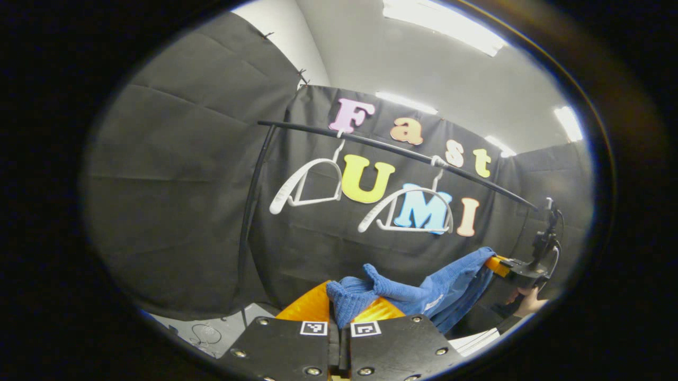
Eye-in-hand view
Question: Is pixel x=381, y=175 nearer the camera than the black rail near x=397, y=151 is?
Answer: No

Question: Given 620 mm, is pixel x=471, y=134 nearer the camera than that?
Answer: No

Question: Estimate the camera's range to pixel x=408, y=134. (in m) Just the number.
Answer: 1.105

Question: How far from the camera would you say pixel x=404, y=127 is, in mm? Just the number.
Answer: 1112

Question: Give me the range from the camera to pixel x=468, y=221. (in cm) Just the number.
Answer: 93.4

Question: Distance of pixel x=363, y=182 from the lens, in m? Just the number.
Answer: 1.091

